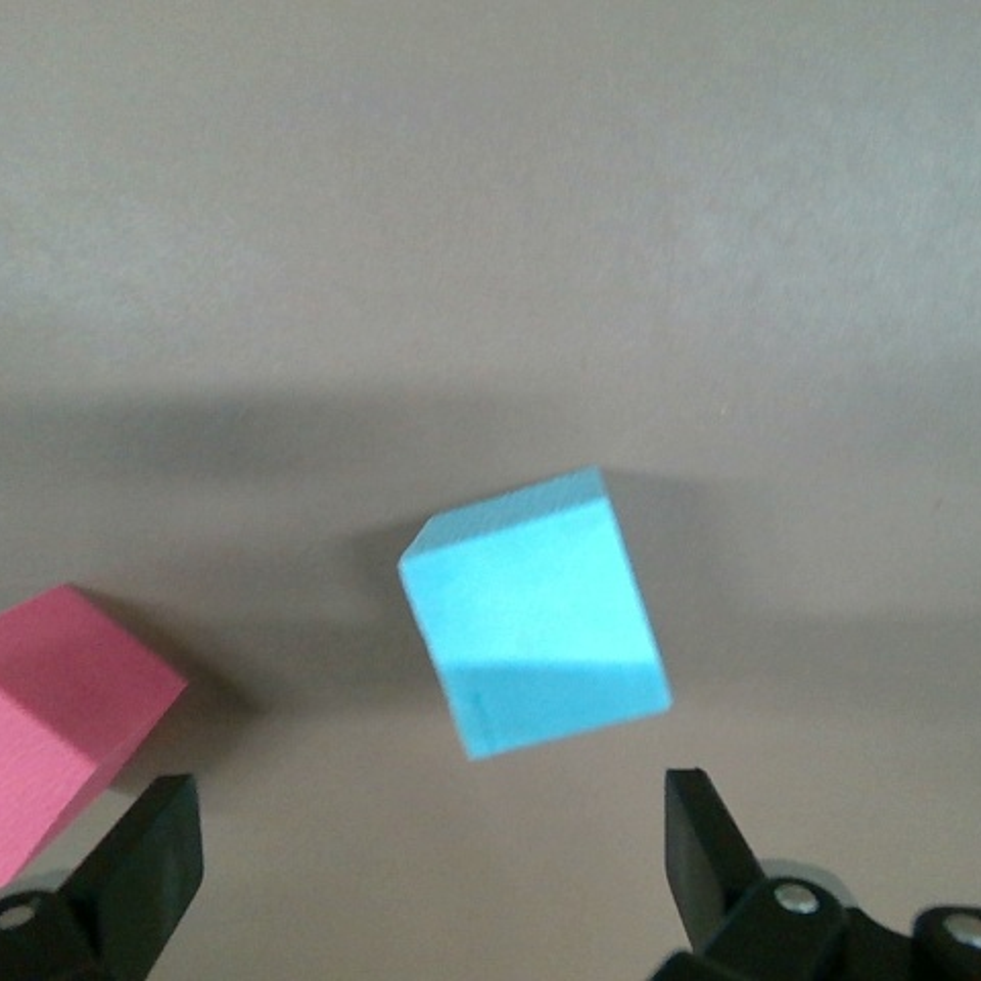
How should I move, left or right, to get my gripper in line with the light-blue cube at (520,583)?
Right, I think.

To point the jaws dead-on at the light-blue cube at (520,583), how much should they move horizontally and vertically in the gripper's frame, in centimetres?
Shift 2.0 cm to the right and 3.1 cm up.

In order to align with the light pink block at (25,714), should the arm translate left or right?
My answer: left.

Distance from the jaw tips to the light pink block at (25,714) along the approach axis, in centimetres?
7.2 cm.

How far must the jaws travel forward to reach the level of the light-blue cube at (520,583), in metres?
0.049 m from the fingertips.

